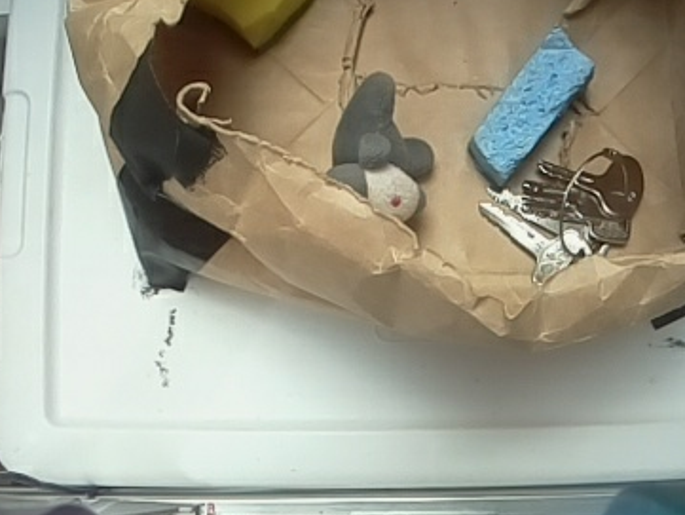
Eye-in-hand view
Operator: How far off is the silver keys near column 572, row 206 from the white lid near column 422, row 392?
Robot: 11.1 centimeters
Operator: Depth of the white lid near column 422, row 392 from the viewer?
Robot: 28.6 centimeters
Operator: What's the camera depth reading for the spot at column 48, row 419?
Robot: 28.5 centimeters
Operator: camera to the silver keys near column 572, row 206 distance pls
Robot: 29.4 centimeters
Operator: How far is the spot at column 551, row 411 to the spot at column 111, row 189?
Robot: 23.5 centimeters
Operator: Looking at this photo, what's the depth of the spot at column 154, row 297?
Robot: 29.6 centimeters
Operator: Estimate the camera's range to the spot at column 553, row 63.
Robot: 28.6 centimeters
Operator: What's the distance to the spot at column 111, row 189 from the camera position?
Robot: 30.6 centimeters
